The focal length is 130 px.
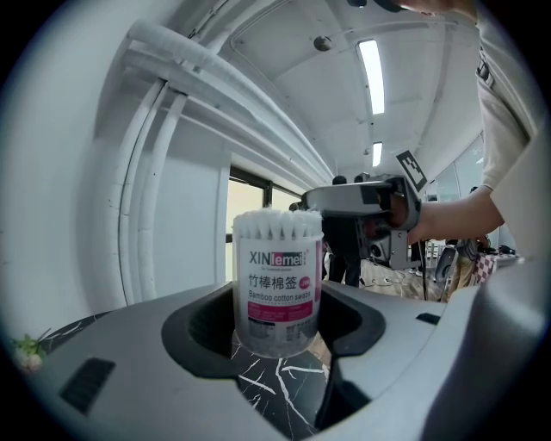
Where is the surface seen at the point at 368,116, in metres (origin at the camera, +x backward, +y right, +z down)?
(-1.883, 1.873, -2.062)

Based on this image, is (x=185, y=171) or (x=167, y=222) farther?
(x=185, y=171)

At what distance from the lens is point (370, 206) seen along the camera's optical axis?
0.354ft

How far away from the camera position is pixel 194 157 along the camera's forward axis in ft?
3.17

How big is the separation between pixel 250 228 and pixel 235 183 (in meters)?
1.75

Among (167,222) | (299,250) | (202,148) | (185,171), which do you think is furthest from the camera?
(202,148)

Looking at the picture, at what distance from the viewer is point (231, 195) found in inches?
64.26

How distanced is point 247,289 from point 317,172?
266.3 cm

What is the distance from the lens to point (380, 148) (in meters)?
2.40

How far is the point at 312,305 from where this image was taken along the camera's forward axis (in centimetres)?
7.6

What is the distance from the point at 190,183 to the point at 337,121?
312.6 cm

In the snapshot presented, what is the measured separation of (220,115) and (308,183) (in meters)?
2.26

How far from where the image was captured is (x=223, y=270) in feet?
3.99

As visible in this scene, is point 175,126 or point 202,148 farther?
point 202,148

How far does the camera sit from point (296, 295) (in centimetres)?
7.1

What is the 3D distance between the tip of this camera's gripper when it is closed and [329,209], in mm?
75

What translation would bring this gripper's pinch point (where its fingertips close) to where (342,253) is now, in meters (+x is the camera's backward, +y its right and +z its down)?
(-0.070, 0.092, -0.001)

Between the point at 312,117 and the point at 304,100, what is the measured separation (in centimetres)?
50.6

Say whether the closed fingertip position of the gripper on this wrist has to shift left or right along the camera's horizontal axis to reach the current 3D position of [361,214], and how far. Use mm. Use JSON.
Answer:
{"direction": "right", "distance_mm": 73}

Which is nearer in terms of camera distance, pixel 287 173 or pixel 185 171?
pixel 185 171

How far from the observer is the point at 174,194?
85.8 cm

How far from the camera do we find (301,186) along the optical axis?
2.62 metres

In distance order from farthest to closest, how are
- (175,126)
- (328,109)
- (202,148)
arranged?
(328,109)
(202,148)
(175,126)

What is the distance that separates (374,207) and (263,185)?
6.754 feet

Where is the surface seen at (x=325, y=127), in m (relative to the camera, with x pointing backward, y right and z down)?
(-2.616, 1.190, -2.166)

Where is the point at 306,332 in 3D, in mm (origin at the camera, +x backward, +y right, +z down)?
(-73, 22, 79)

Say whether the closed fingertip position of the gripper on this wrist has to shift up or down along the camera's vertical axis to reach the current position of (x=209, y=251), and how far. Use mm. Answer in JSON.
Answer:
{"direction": "down", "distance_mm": 250}
